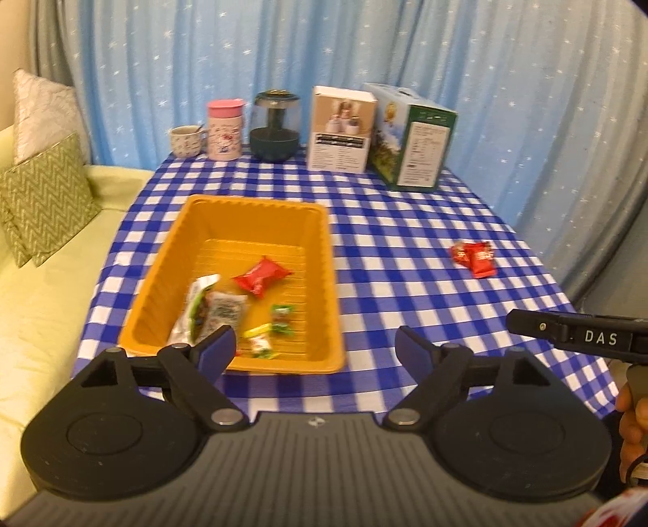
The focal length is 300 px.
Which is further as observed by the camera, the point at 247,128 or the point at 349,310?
the point at 247,128

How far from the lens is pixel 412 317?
0.40 metres

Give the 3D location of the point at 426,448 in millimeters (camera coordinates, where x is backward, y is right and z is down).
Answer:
(-49, 22, 39)

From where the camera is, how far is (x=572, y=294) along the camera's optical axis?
1089mm

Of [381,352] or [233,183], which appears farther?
[233,183]

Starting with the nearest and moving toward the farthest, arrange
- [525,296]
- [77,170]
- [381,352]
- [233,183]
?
[381,352]
[525,296]
[233,183]
[77,170]

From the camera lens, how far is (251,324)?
0.35 meters

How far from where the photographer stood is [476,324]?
1.289 ft

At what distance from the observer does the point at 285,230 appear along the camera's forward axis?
0.46 m

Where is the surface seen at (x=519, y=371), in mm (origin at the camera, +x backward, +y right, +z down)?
(-76, 65, 37)

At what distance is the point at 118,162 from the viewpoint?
108.4 cm

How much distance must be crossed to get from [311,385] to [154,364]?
0.25 m

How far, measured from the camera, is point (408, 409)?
0.204 ft

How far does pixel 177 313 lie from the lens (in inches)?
13.52

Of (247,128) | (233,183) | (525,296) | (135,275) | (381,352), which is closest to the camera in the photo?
(381,352)

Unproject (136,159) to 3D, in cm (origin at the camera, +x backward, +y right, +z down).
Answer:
(-109.1, -77.3, -41.8)

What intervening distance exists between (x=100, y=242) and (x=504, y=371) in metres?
1.17

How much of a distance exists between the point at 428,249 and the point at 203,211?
385mm

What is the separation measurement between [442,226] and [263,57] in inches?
28.86

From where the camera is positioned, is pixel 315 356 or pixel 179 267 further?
pixel 179 267

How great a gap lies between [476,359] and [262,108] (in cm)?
70.3

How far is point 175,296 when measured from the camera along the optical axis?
1.127 ft

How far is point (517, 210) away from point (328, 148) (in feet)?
2.93
